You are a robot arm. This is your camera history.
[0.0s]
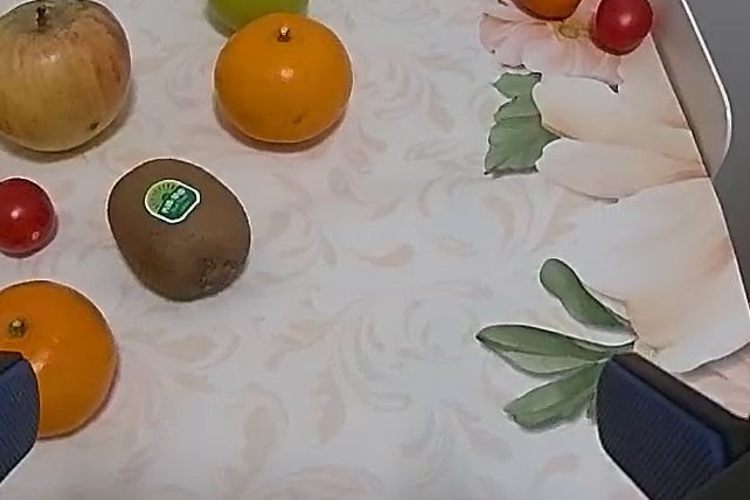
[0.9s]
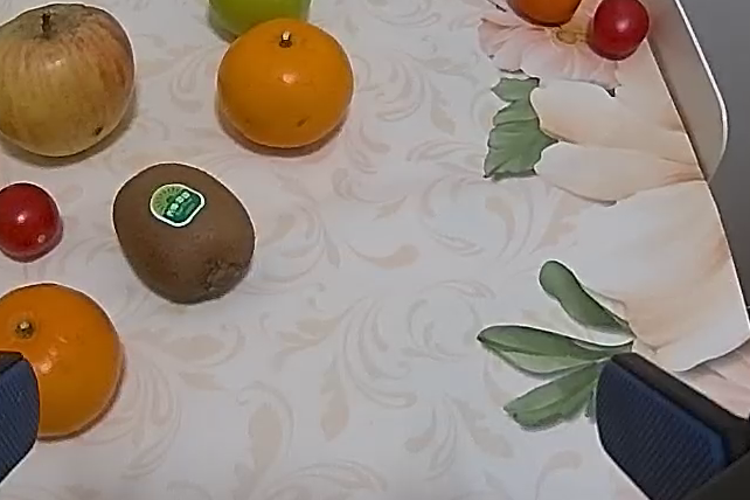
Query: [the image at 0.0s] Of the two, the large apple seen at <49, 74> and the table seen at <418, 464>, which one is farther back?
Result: the large apple
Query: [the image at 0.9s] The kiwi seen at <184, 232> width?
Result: 5.0 cm
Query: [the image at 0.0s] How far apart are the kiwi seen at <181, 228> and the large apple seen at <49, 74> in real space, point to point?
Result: 9.0 cm
